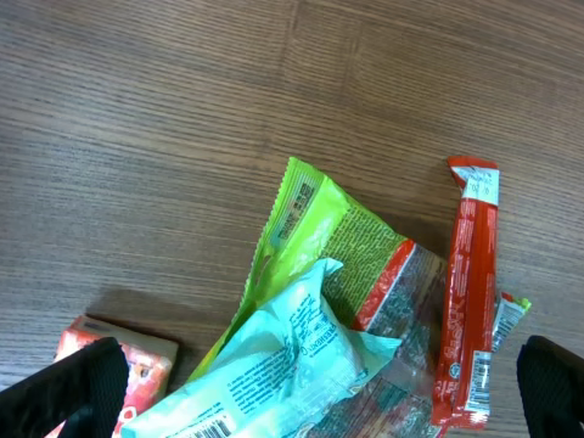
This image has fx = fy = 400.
1. What's the camera's distance to the spot at (x=74, y=380)?
8.0 centimetres.
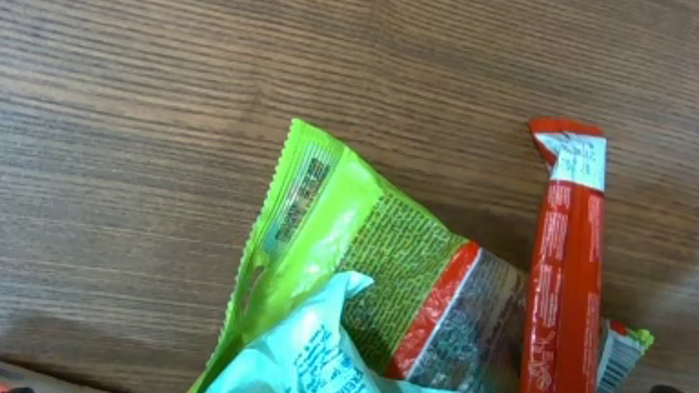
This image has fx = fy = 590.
2. What's the camera's distance to the spot at (x=401, y=90)?
22.8 centimetres.
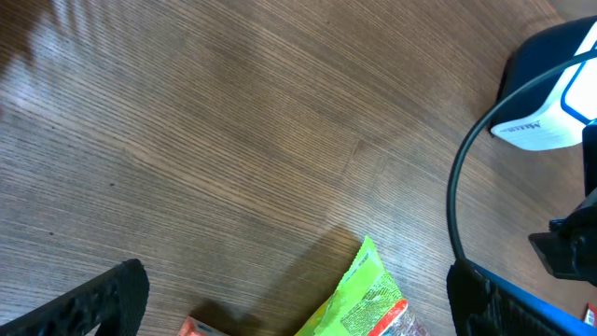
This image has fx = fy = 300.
3. What's the camera's distance to the spot at (x=258, y=90)?
23.9 centimetres.
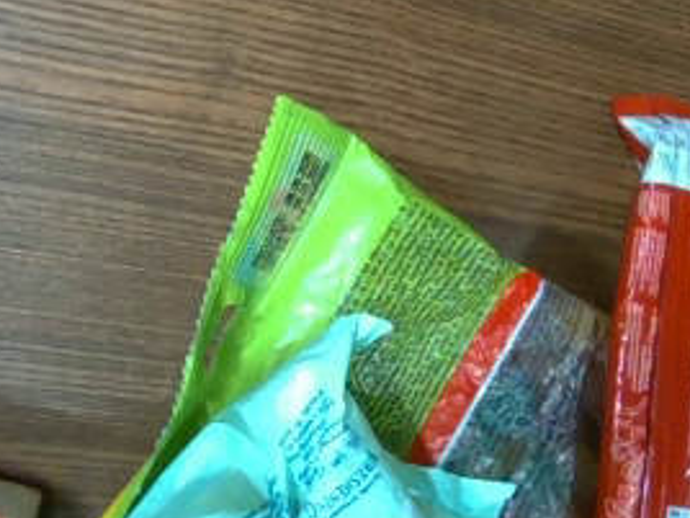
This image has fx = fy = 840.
4. What's the camera's distance to the spot at (x=148, y=501)?
19.0 centimetres.
